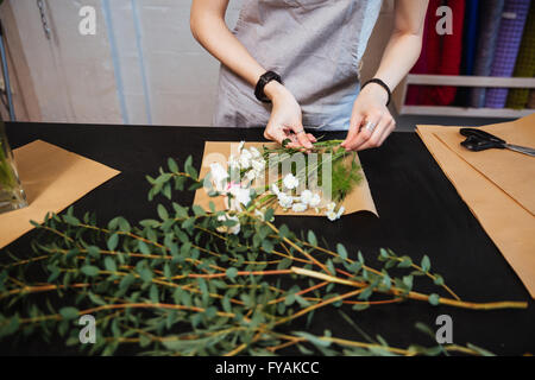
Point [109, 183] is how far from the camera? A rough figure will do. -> 94 centimeters
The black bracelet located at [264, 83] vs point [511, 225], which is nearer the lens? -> point [511, 225]
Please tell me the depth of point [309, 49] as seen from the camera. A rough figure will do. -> 121 centimeters
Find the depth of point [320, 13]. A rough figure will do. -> 118 centimeters
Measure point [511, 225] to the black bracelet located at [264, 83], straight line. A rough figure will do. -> 62 centimeters
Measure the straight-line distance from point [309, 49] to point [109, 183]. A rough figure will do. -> 61 centimeters
